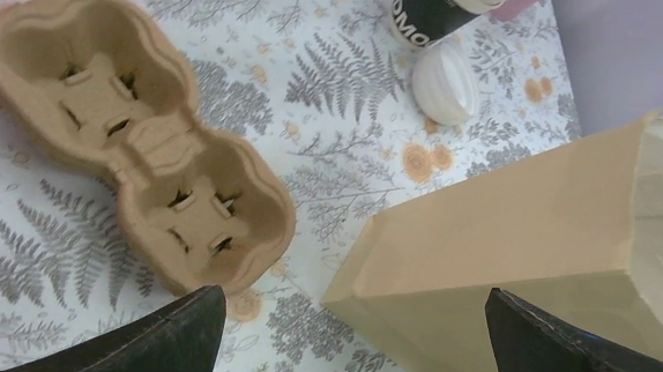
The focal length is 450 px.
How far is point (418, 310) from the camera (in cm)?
32.2
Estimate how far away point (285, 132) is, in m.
0.42
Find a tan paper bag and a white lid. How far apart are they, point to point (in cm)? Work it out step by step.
Tan paper bag: at (583, 229), depth: about 22.3 cm
White lid: at (442, 84), depth: about 48.4 cm
Offset in the image plane: about 16.6 cm
Depth offset = 48.4 - 22.3 = 26.1 cm
Total distance = sqrt(offset in the image plane^2 + depth offset^2) = sqrt(16.6^2 + 26.1^2) = 30.9 cm
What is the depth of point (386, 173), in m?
0.48
